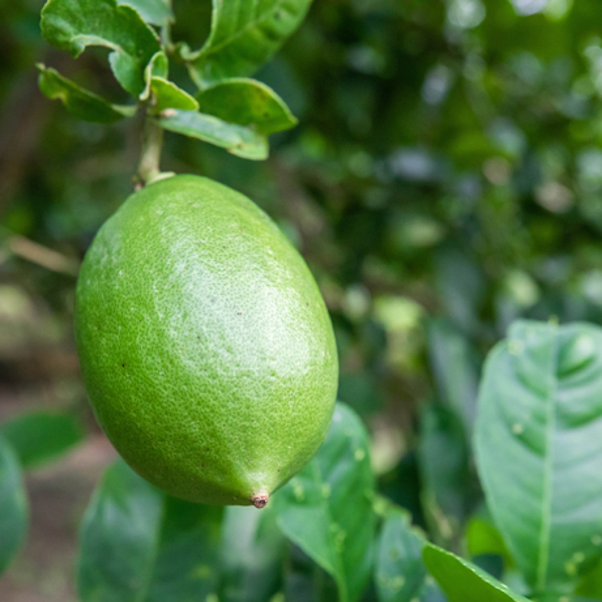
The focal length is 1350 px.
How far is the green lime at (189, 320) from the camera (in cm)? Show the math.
Edges: (202, 176), (202, 504)
True size ≈ 7.9 cm
Apparent size = 504 - 176 = 328 px
Distance = focal length * true size / apparent size = 1350 * 7.9 / 328 = 32.5 cm
